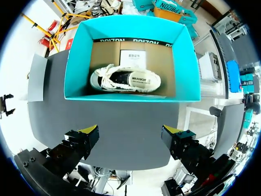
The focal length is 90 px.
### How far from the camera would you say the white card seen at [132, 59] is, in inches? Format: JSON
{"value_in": 13.6}

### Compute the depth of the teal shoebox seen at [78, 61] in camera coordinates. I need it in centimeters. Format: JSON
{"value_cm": 24.3}

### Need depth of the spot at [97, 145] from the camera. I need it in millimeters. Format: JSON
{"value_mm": 349}

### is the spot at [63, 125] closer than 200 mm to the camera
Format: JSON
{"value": false}

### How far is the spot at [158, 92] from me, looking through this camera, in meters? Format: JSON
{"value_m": 0.343}

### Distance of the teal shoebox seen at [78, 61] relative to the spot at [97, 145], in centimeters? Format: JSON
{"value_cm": 38.0}

